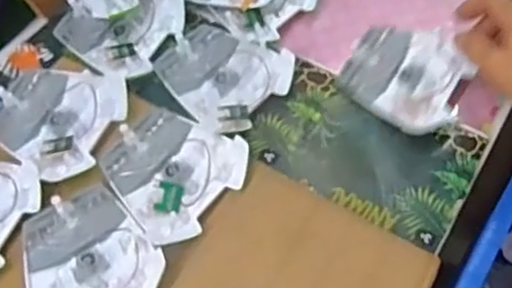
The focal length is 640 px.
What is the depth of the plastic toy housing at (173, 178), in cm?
52.3
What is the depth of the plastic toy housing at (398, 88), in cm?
56.0
